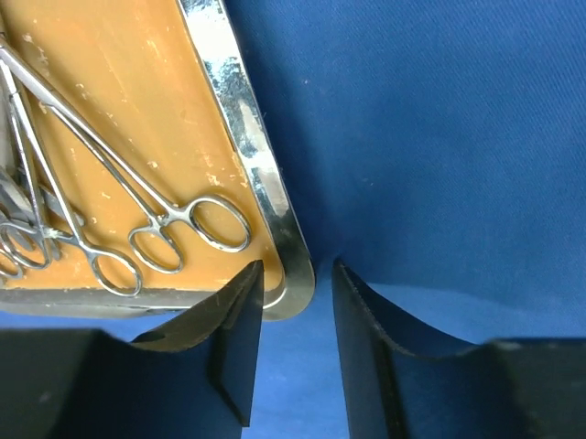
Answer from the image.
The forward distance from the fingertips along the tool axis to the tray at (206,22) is 2.2 cm.
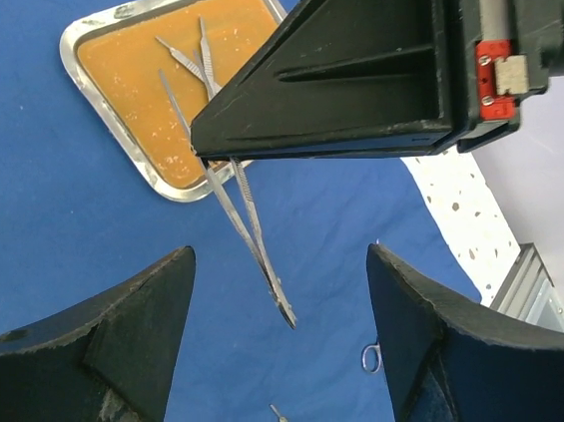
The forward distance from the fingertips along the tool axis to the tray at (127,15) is 27.9 cm.
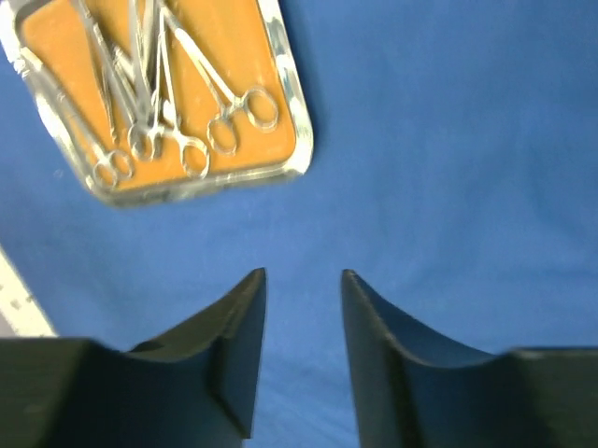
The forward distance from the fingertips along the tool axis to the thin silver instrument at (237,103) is 15.2 cm.
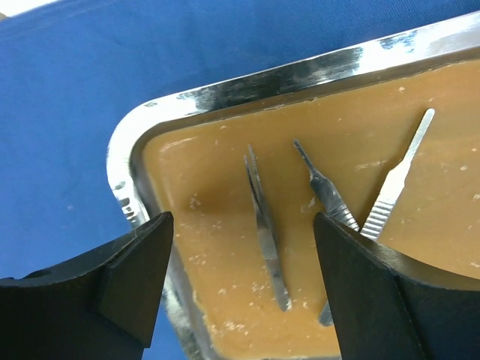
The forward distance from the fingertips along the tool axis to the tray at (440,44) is 2.8 cm.
